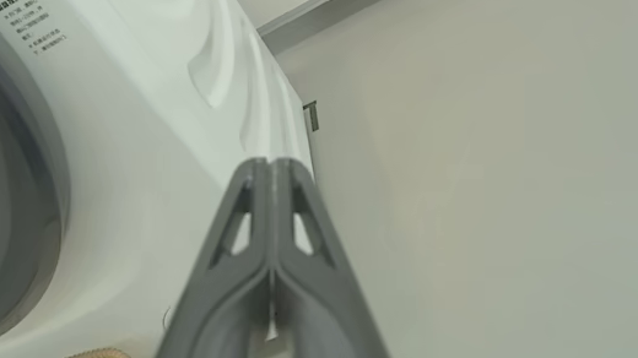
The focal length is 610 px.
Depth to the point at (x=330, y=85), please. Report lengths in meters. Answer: 1.032 meters
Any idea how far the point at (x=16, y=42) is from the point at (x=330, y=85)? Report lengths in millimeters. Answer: 666 millimeters
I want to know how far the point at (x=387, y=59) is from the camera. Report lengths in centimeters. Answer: 100.9 centimeters
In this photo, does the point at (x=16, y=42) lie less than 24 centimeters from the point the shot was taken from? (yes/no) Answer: no
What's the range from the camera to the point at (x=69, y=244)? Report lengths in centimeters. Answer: 53.4 centimeters
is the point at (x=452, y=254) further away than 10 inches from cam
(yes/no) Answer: yes
